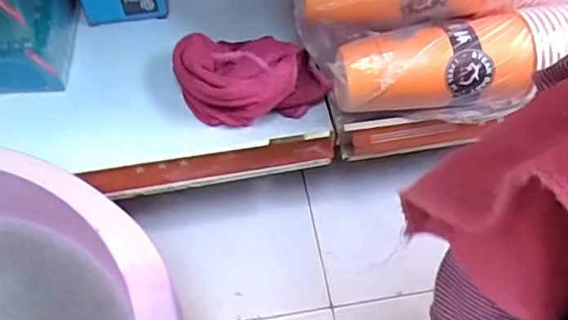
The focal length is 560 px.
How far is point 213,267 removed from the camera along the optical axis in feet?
1.862

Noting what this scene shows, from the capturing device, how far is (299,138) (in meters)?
0.511

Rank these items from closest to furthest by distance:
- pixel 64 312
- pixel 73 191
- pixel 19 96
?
1. pixel 73 191
2. pixel 64 312
3. pixel 19 96

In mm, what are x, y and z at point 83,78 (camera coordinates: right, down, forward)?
(-203, -82, 571)

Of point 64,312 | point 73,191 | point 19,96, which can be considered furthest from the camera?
point 19,96

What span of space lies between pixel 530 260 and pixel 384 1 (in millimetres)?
291

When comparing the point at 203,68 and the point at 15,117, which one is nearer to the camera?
the point at 203,68

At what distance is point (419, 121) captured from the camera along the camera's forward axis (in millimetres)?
526

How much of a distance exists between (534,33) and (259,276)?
342mm

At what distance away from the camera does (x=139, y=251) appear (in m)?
0.402

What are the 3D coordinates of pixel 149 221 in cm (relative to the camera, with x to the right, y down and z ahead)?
(-14.0, 6.4, 58.8)

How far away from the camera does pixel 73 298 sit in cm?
47.4

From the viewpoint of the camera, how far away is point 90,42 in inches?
23.10

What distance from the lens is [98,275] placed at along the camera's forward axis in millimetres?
479

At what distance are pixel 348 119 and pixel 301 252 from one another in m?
0.150

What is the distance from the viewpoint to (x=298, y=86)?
20.74 inches

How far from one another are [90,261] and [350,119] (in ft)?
0.854

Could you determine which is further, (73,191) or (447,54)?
(447,54)

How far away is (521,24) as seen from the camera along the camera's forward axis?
50.0 centimetres

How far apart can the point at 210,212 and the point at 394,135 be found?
0.203 metres

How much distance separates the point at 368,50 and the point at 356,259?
22.1cm

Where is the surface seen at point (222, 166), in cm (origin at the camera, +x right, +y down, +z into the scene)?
(-5.6, 0.6, 51.7)

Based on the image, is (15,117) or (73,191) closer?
(73,191)
